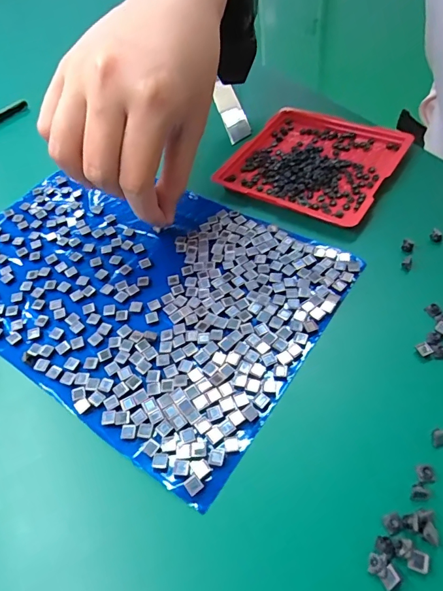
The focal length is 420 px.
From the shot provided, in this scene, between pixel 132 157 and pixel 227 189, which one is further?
pixel 227 189

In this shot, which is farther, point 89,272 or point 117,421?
point 89,272

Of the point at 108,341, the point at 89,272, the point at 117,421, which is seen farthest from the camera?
the point at 89,272

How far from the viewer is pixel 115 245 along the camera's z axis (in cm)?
25.6

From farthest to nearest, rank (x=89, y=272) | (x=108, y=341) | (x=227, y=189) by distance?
1. (x=227, y=189)
2. (x=89, y=272)
3. (x=108, y=341)

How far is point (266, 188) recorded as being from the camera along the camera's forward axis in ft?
0.902

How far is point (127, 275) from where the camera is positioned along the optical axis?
24.0 cm

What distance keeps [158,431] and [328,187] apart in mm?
180

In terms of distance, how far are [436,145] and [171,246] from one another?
0.940 ft

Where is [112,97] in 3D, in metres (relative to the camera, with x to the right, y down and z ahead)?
(-0.049, -0.090, 0.191)

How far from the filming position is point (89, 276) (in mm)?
241

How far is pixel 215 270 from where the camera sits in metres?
0.234

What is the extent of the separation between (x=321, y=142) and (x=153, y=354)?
19.6cm

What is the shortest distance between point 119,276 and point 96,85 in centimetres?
9.7

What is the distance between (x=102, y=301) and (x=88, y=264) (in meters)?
0.034

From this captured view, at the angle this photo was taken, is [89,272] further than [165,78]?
Yes

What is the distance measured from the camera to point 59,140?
205 mm

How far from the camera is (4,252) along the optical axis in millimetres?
261

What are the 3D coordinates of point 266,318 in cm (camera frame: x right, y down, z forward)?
(2.2, 1.2, 21.0)

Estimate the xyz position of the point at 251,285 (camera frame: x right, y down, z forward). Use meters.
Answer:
(0.016, -0.005, 0.225)

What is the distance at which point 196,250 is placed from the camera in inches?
9.67

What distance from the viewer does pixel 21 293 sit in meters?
0.239

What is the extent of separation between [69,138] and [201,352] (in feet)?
0.401
